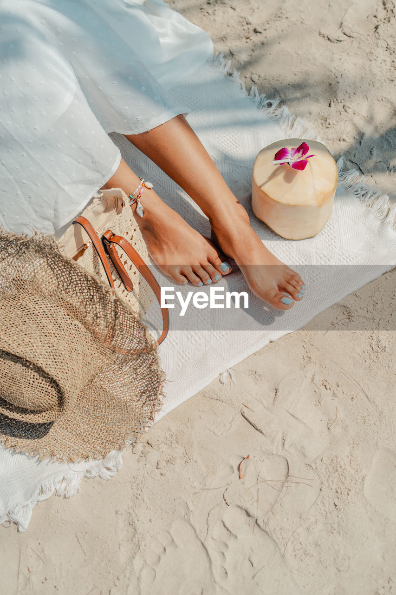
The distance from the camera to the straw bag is 106.2 cm.
